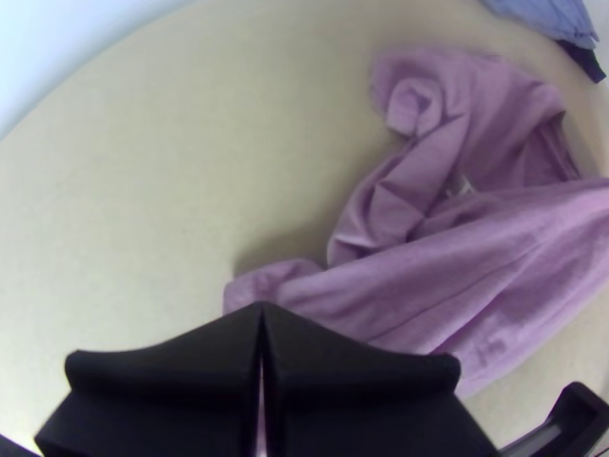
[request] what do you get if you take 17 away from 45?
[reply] 28
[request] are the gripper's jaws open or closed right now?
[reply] closed
[request] Compute the depth of the spot at pixel (x=265, y=228) in camera coordinates. (in inches) Roughly is fine.
[reply] 7 inches
[request] i need the depth for the spot at pixel (x=54, y=137)
(in inches) Roughly is fine.
[reply] 8 inches
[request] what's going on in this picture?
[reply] a dark gripper is over a pale surface with a crumpled purple cloth on it, and a bit of blue-grey fabric shows in the top right corner.
[request] Give the depth of the shirt seen at (x=415, y=288) relative to the camera. (in inches) Roughly is fine.
[reply] 6 inches
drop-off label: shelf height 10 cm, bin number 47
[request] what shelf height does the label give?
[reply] 10 cm
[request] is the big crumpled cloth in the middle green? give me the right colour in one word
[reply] purple
